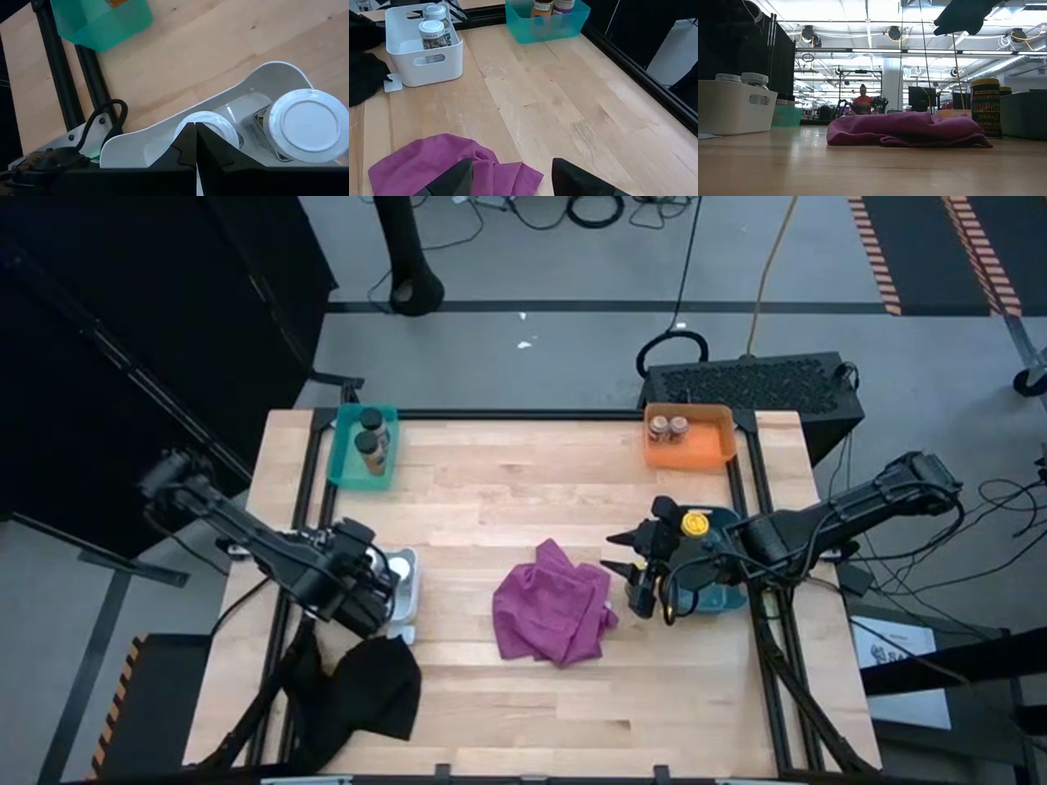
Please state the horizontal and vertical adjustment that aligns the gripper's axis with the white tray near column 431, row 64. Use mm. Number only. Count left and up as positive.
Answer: [123, 12]
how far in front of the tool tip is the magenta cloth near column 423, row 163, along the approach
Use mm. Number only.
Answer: 189
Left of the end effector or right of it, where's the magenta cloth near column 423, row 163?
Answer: left
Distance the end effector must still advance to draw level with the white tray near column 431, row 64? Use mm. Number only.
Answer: 355
